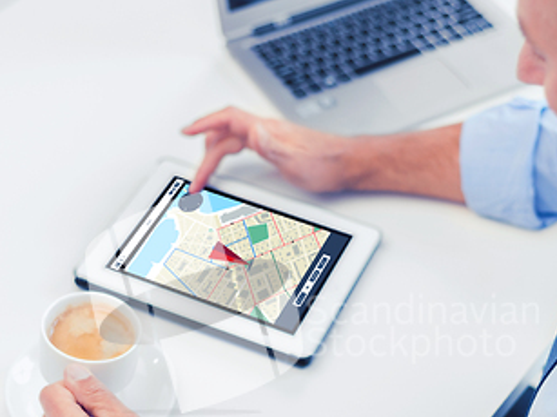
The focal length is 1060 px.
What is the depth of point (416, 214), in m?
1.07
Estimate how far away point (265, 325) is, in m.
0.95
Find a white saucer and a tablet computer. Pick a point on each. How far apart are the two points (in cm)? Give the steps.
White saucer: at (133, 396), depth ≈ 91.7 cm
Tablet computer: at (233, 258), depth ≈ 98.6 cm
Gap across the image ≈ 14.7 cm
Depth gap = 98.6 - 91.7 = 6.9 cm
Straight-line distance = √(gap across the image² + depth gap²) = √(14.7² + 6.9²) = 16.2 cm
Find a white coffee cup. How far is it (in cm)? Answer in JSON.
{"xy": [98, 367], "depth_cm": 84.8}
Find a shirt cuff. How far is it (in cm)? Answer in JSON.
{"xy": [503, 162], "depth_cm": 106.0}
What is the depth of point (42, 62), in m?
1.16
